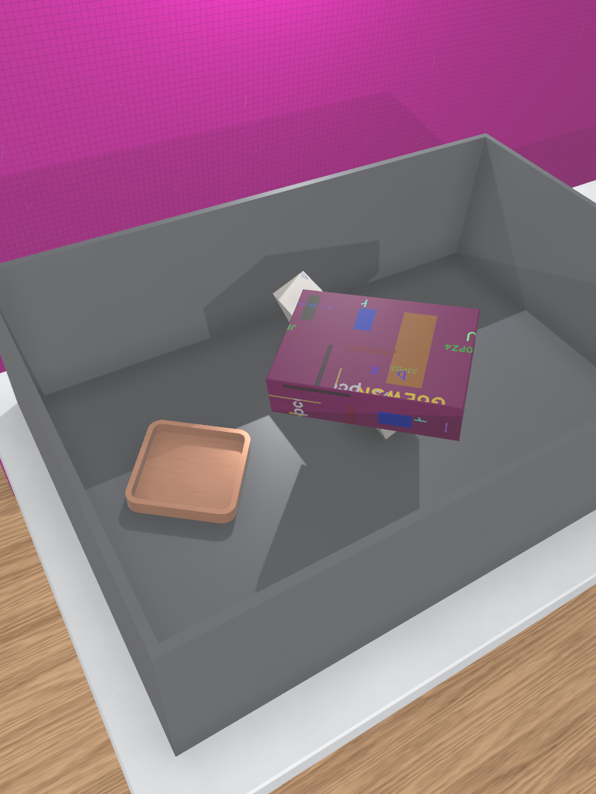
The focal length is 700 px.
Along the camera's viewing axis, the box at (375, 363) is 597 mm out.
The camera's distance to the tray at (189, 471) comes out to 681 mm.
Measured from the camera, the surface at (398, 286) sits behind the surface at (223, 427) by 198 mm.
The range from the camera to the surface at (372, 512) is 663 mm.
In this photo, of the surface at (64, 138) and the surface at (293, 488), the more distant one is the surface at (64, 138).
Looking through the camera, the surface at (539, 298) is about 855 mm away.
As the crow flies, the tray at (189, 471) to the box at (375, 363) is 216 mm.
